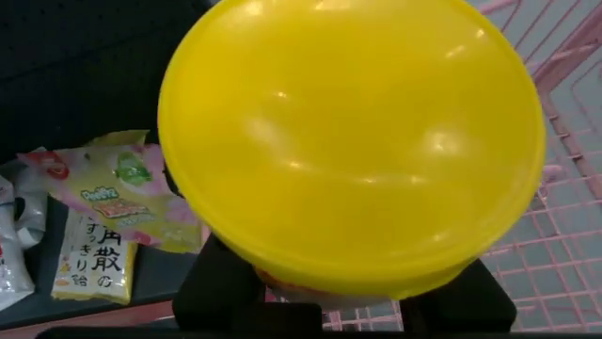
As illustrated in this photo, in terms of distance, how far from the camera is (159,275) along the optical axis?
0.44 meters

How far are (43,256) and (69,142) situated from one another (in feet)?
0.65

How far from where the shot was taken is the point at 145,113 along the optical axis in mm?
513

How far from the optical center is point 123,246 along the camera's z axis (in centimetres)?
44.9

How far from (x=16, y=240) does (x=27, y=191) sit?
0.08m

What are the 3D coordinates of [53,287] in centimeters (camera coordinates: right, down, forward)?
(-35.8, 16.8, 45.3)

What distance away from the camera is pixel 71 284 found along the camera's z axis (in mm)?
447

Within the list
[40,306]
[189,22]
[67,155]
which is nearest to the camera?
[67,155]

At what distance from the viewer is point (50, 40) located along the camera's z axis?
385 mm

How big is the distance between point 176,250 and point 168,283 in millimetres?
57

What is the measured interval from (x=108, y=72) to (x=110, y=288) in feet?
1.00

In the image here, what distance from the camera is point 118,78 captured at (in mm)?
445

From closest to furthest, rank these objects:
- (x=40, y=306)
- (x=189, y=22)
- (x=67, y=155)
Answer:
1. (x=67, y=155)
2. (x=189, y=22)
3. (x=40, y=306)

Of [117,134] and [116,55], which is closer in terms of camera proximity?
[116,55]

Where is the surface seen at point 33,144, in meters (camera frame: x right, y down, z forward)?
(-0.473, -0.049, 0.552)

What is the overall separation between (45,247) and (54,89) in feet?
0.84

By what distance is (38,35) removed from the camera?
37.9cm

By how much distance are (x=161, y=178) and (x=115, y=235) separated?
0.780ft

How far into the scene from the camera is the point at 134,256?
45.2 cm

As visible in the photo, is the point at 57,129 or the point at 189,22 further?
the point at 57,129

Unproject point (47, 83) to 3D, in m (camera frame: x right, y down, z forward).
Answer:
(-0.358, -0.126, 0.440)

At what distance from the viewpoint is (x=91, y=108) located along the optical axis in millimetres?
493

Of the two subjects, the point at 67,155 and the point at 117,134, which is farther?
the point at 117,134
